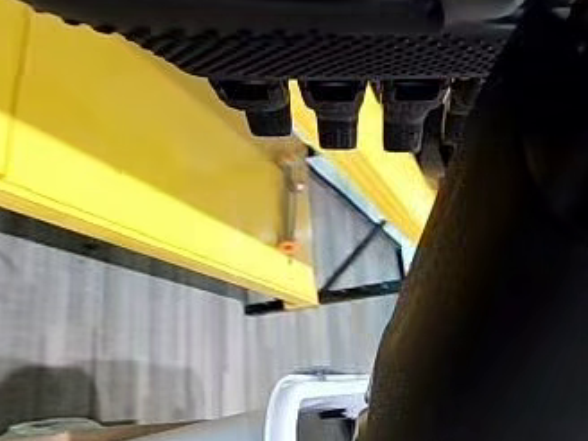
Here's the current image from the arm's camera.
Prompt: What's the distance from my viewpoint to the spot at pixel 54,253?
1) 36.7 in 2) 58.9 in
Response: 1

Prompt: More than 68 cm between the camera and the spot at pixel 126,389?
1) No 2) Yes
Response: 2

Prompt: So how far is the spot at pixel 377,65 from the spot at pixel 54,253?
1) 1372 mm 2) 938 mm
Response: 2

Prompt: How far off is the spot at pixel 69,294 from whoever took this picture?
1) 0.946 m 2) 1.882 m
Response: 1

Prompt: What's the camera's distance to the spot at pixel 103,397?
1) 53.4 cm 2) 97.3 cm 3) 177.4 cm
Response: 2

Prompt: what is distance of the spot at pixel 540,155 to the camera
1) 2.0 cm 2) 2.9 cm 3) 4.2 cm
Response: 3

